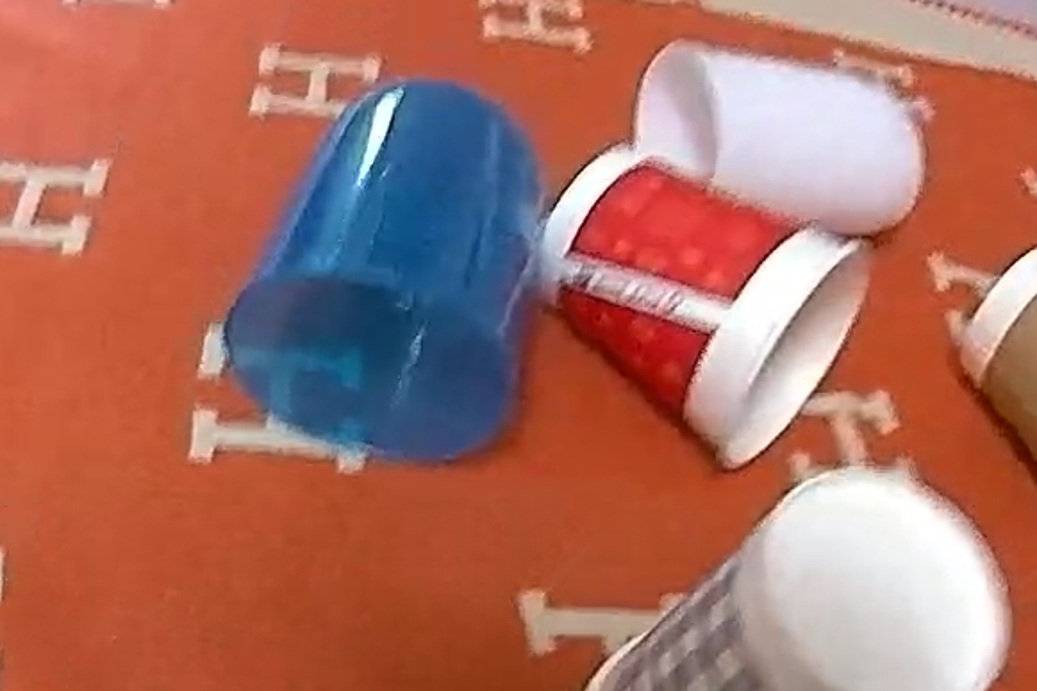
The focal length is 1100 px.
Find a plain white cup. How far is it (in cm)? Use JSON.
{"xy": [804, 141], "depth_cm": 34.8}
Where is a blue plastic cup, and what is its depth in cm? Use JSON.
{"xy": [377, 318], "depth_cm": 27.7}
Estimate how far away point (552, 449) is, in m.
0.314
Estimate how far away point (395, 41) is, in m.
0.435
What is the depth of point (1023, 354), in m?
0.318
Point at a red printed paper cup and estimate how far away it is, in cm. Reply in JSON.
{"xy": [723, 309], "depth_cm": 27.9}
